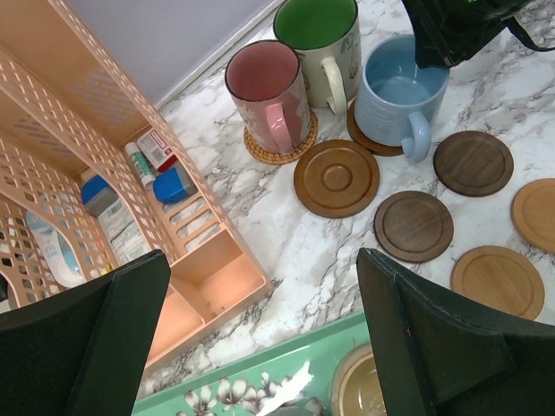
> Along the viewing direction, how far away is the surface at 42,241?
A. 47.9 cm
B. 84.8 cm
A. 47.9 cm
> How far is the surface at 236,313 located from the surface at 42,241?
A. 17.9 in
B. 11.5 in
B. 11.5 in
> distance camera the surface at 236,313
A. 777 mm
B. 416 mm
B. 416 mm
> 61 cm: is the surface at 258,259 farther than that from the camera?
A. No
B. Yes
A. No
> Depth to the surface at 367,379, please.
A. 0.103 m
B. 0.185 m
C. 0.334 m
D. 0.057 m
C. 0.334 m
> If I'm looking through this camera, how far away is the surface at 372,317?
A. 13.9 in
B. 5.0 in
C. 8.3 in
B. 5.0 in
